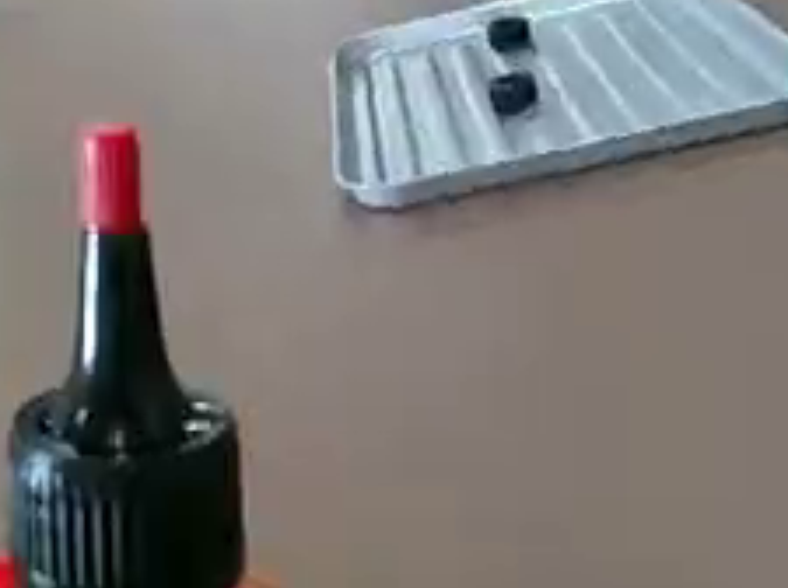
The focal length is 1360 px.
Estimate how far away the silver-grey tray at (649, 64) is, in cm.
59.3
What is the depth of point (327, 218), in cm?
55.1
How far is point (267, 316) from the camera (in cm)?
47.8
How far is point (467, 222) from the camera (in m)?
0.510
